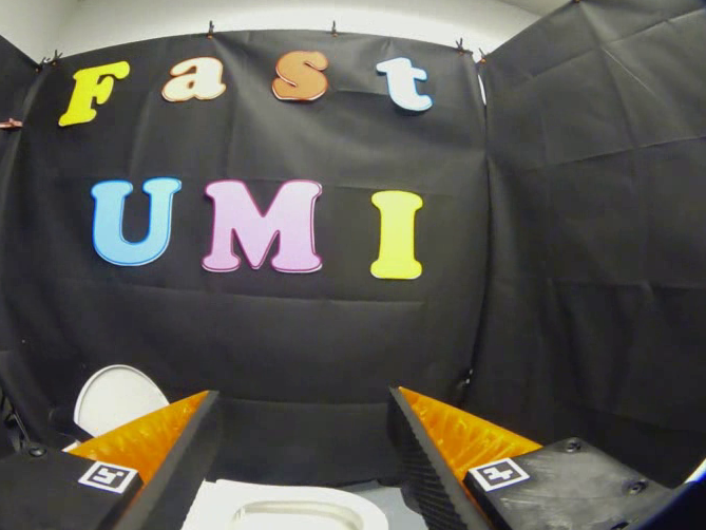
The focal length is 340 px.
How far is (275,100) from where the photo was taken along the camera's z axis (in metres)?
1.014

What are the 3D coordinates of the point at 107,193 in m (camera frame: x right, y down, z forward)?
(-0.823, -0.264, 0.902)

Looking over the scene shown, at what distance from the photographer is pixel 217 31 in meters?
1.020

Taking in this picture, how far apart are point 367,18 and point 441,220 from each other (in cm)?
117.5

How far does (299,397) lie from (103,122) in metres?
1.315

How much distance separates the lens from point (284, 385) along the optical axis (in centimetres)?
100.9

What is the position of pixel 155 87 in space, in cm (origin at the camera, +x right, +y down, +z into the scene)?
(-71.2, -75.0, 92.8)

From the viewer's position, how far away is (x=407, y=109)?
1.077 metres

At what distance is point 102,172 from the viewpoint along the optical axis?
896 millimetres

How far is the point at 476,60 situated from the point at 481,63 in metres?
0.059

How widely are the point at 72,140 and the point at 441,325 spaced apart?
60.67 inches

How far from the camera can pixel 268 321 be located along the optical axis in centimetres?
100.2

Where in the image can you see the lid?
(116, 397)

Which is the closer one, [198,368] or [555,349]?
[555,349]

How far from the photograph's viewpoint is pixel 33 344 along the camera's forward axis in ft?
2.674

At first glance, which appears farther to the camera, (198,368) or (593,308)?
(198,368)

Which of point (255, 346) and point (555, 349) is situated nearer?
point (555, 349)

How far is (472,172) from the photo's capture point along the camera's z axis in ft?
3.639

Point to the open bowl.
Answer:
(296, 523)
